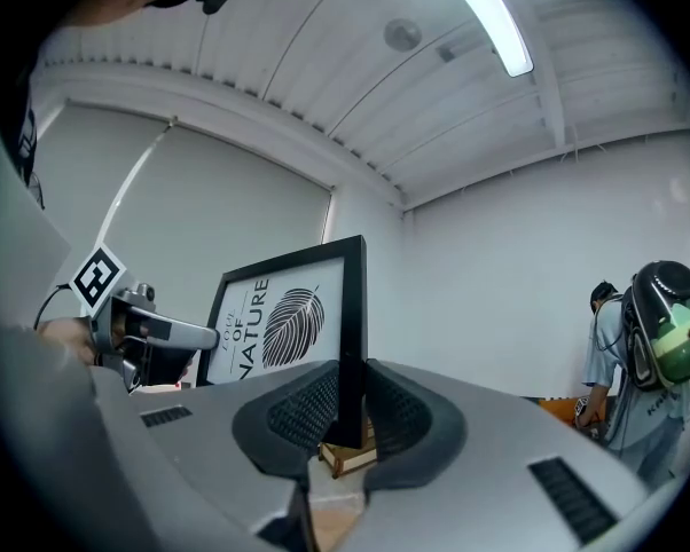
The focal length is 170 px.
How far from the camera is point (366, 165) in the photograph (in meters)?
1.690

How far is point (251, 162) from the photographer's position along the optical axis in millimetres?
1276

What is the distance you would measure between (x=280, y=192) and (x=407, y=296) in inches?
72.07

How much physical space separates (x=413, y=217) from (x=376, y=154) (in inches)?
36.57

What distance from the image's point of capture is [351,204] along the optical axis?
1602 mm

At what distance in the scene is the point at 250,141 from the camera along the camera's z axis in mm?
1233

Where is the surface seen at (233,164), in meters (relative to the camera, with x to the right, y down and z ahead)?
(-0.968, -0.954, 1.197)

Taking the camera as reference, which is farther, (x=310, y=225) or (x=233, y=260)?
(x=310, y=225)

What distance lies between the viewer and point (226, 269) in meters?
1.250

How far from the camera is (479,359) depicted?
1.277 meters

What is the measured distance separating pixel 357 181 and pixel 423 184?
1142mm

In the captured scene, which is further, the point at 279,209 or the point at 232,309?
the point at 279,209

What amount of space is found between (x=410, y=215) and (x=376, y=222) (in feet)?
2.164

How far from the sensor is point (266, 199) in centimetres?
139.3

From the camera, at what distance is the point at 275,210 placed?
4.739 feet

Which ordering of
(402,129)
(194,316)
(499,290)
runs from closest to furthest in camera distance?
(194,316) → (499,290) → (402,129)

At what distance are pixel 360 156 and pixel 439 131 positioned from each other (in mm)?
1067

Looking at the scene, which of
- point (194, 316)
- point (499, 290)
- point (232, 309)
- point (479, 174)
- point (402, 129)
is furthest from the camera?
point (402, 129)

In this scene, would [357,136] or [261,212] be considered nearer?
[261,212]

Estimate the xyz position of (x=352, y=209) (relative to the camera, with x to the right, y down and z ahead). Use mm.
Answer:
(70, -650, 1614)

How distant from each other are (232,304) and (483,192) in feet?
7.349

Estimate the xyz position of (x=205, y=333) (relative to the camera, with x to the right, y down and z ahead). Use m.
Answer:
(-0.156, 0.065, 0.161)

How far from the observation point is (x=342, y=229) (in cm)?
156.9
